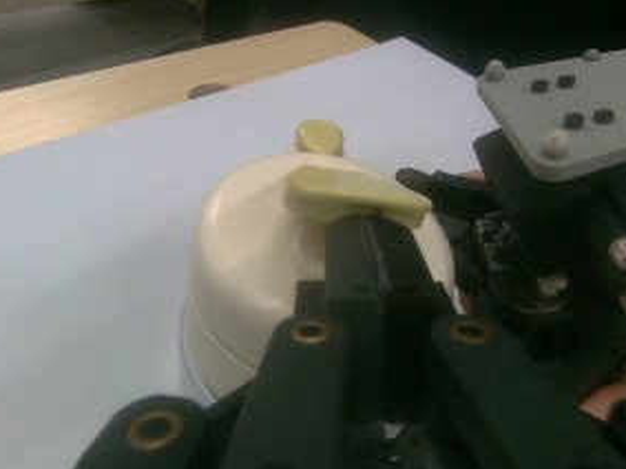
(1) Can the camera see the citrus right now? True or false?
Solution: False.
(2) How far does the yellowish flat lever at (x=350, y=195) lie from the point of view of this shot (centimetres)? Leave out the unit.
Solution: 9.7
